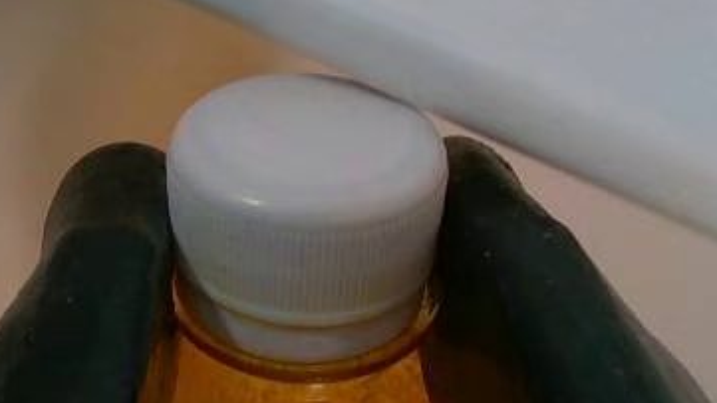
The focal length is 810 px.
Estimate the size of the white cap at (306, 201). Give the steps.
Physical size ≈ 2.8 cm
Edges: (306, 76), (306, 360)
Size in pixels = 360 − 76 = 284 px
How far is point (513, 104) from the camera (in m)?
0.08
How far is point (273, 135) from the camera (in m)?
0.08
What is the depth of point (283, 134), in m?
0.08
